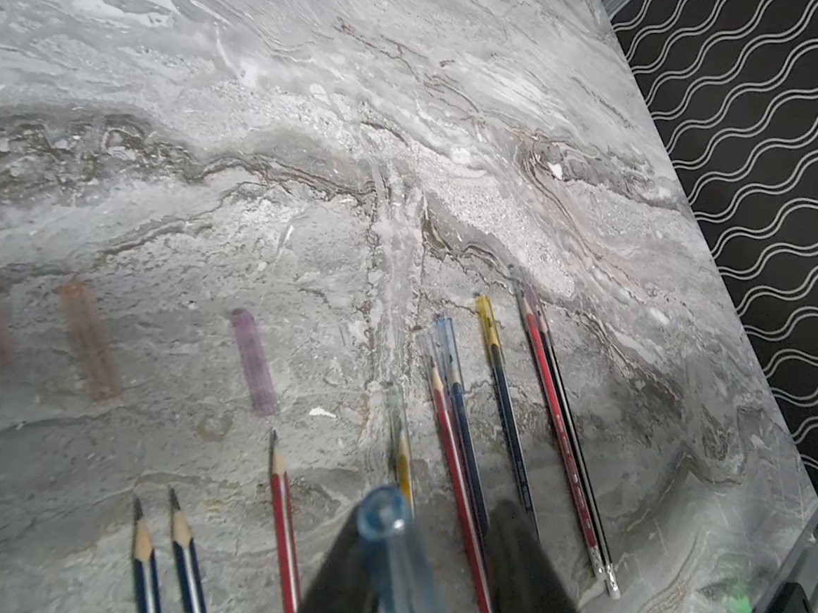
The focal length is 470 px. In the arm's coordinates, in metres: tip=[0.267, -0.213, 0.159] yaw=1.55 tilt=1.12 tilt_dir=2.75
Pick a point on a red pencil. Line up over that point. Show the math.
Red pencil: pixel (289, 569)
Going straight down, the gripper lands at: (231, 546)
Error right in the image ≈ 0.025 m
Error up in the image ≈ -0.007 m
Image right, in the arm's axes = (cos(yaw), sin(yaw)) = (cos(1.55), sin(1.55)) = (0.021, 1.000)
Image up, in the arm's axes = (-sin(yaw), cos(yaw)) = (-1.000, 0.021)
Move = error right × image right + error up × image up = 0.025 × (0.021, 1.000) + (-0.007) × (-1.000, 0.021) = (0.008, 0.025) m
Goal = tip + move = (0.267, -0.213) + (0.008, 0.025) = (0.275, -0.188) m
Length of the move = √(0.008² + 0.025²) = 0.026 m
Lined up to begin with (within 0.02 m)? 0.026 ≥ 0.02, so no
